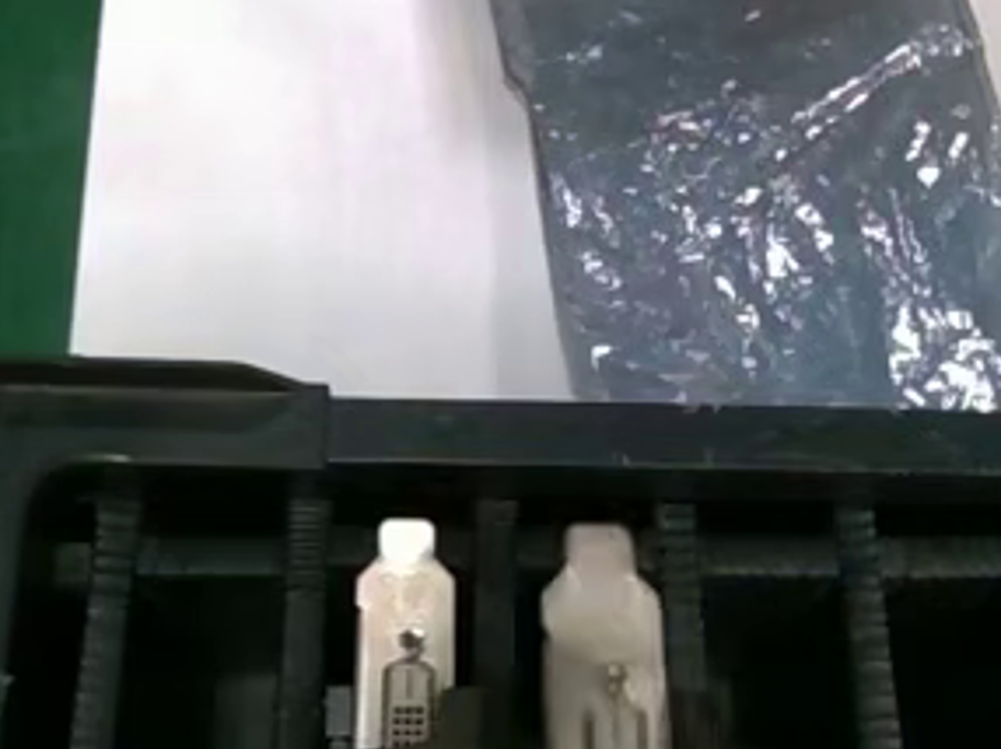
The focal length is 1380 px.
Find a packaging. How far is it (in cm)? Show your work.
Location: (771, 148)
Edge pixels: (547, 221), (999, 125)
Size in pixels = sqrt((999 - 547)^2 + (221 - 125)^2) = 462 px
Real size ≈ 16.3 cm
Distance = focal length * real size / size in pixels = 1380 * 16.3 / 462 = 48.7 cm
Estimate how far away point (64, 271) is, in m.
1.173
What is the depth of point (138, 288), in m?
0.450
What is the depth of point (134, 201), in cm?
46.4
